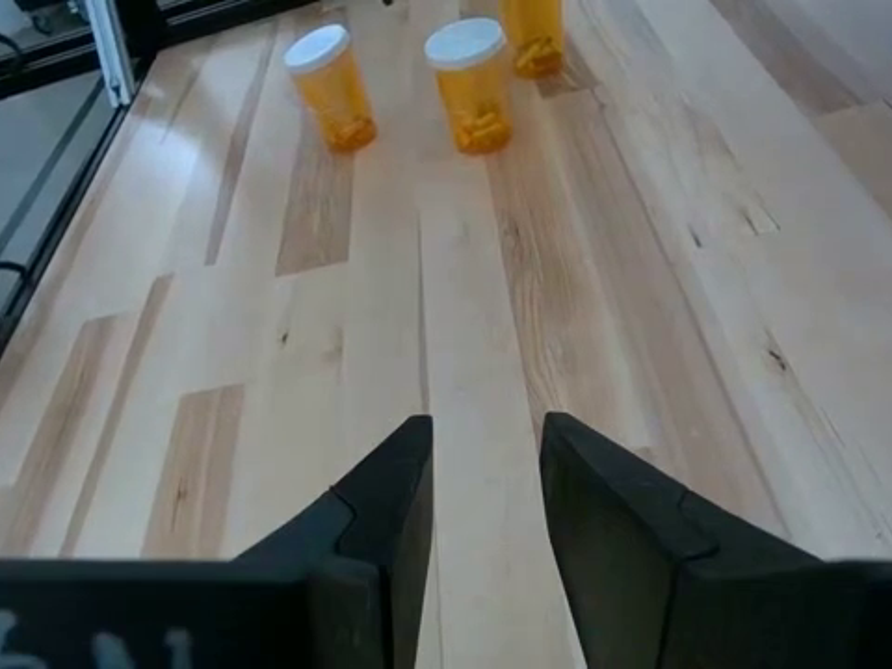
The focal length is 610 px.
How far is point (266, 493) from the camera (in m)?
0.266
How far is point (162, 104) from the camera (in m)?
0.565
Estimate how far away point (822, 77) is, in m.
0.343
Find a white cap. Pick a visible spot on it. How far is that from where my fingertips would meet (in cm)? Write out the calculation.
Where the fingertips would meet: pixel (485, 445), depth ~ 10.9 cm
White cap: pixel (463, 45), depth ~ 33.5 cm
Forward = object depth - fingertip depth = 33.5 - 10.9 = 22.6 cm
Right of the fingertips ~ 1.0 cm
Down from the fingertips ~ -18.3 cm
Distance = sqrt(forward**2 + right**2 + down**2) = sqrt(22.6**2 + 1.0**2 + (-18.3)**2) = 29.1 cm
